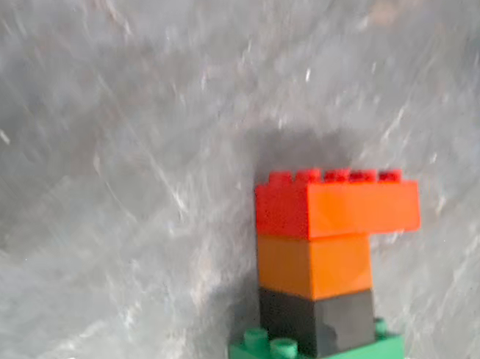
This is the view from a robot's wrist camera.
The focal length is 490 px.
Operator: What is the length of the orange brick at 307,267 at its widest or tallest, whichever is longer? Tell me briefly.
Robot: A ruler laid along the orange brick at 307,267 would read about 0.043 m.
